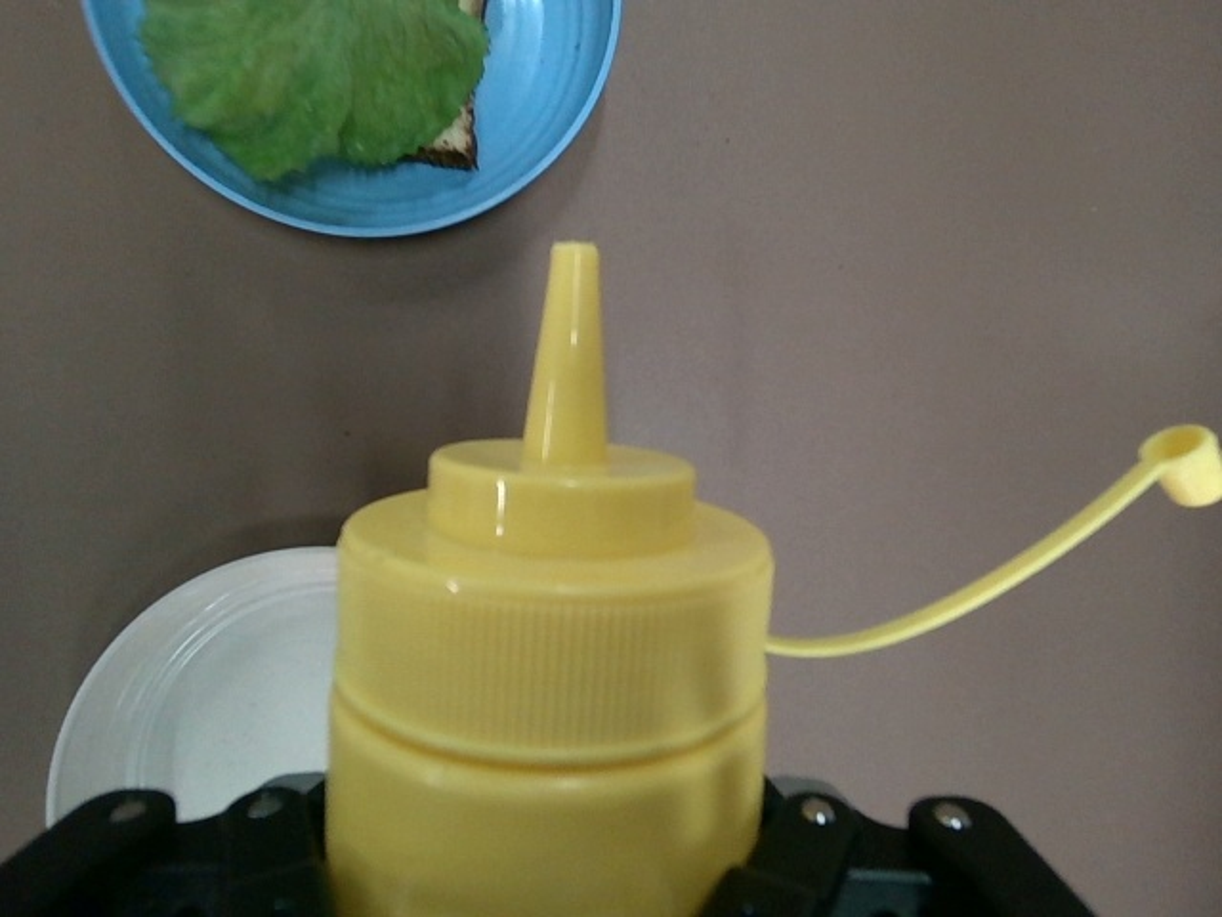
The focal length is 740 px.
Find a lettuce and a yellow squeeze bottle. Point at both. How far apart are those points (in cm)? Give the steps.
Lettuce: at (291, 85), depth ~ 27.0 cm
Yellow squeeze bottle: at (548, 692), depth ~ 7.7 cm
Offset across the image ~ 19.8 cm
Depth offset = 27.0 - 7.7 = 19.3 cm
Straight-line distance = sqrt(offset across the image**2 + depth offset**2) = sqrt(19.8**2 + 19.3**2) = 27.7 cm
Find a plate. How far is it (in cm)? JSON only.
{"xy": [554, 46], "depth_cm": 30.1}
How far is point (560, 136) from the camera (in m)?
0.291
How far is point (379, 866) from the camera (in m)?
0.084
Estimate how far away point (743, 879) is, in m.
0.090
